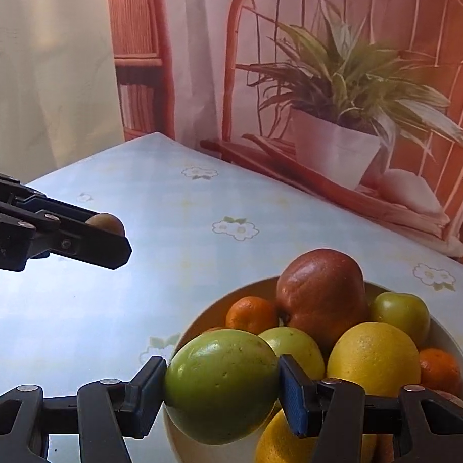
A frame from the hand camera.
[INFO] the green fruit at <223, 377> distance from viewpoint: 11.4 cm
[INFO] the green fruit at <223, 377> width (real): 3.7 cm
[INFO] the bowl at <239, 453> camera depth: 19.4 cm
